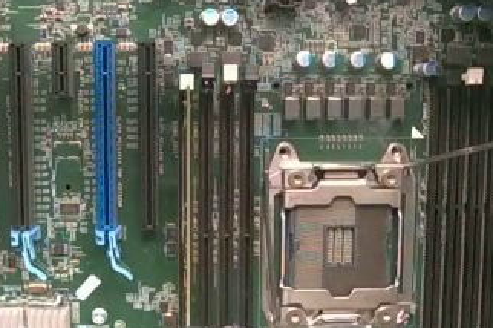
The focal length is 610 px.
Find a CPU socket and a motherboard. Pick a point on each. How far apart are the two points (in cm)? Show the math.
CPU socket: at (339, 219), depth: about 30.1 cm
Motherboard: at (199, 140), depth: about 29.6 cm
Difference across the image: about 8.0 cm
Depth difference = 30.1 - 29.6 = 0.5 cm
Total distance = sqrt(difference across the image^2 + depth difference^2) = sqrt(8.0^2 + 0.5^2) = 8.0 cm
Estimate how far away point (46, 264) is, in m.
0.30
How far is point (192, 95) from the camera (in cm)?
29.3
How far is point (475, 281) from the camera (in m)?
0.30
